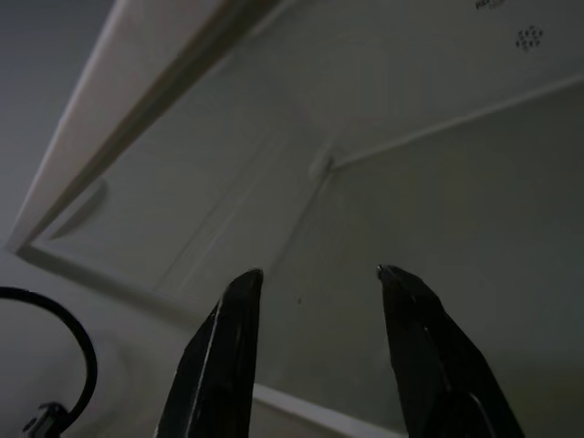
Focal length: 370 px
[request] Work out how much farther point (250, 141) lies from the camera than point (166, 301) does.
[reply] about 7.2 cm
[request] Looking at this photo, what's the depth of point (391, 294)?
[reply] about 9.6 cm
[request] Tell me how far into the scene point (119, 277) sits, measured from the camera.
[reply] about 29.9 cm
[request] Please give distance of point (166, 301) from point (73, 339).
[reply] about 7.5 cm
